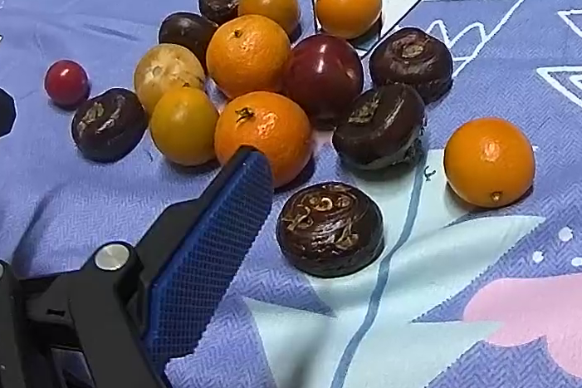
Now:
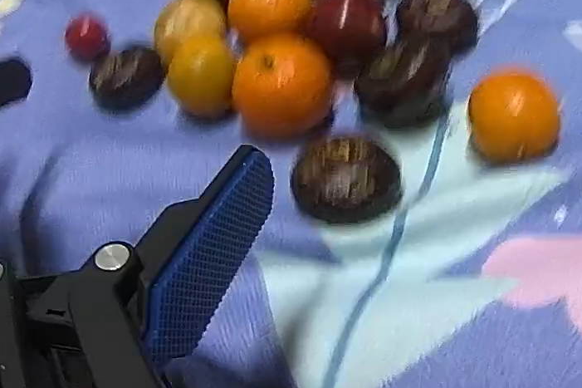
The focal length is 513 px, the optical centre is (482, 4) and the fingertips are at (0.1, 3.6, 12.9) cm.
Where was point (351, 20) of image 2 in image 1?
[328, 67]
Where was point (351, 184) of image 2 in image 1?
[335, 231]
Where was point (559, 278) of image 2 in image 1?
[538, 319]
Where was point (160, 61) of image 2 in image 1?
[142, 107]
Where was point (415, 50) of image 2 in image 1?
[392, 96]
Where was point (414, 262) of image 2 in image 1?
[399, 308]
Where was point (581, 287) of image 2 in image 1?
[560, 327]
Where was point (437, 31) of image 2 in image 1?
[412, 77]
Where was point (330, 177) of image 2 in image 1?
[314, 225]
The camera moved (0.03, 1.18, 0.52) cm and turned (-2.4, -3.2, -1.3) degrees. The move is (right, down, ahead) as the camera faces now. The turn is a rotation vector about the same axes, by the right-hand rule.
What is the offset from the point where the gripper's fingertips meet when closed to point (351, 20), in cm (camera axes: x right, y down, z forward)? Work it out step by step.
Same point in image 1: (328, 67)
Lens distortion: too large to triangulate
Depth by eye ≈ 22.3 cm
Right of the camera = (x - centre x) * depth / focal length = (351 - 482) * 22.3 / 513 = -5.7 cm
Down from the camera = (y - centre y) * depth / focal length = (20 - 4) * 22.3 / 513 = 0.7 cm
From the fingertips = (right, down, depth) - fingertips = (-5.7, 0.7, 22.3) - (0.1, 3.6, 12.9) = (-5.8, -2.9, 9.4) cm
Between the fingers? no
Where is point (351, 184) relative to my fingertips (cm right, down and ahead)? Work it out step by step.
Same point in image 1: (335, 231)
Lens distortion: too large to triangulate
Depth by eye ≈ 16.0 cm
Right of the camera ≈ -4.4 cm
Down from the camera ≈ 6.0 cm
From the fingertips = (right, down, depth) - fingertips = (-4.4, 6.0, 16.0) - (0.1, 3.6, 12.9) = (-4.5, 2.4, 3.1) cm
Between the fingers? no
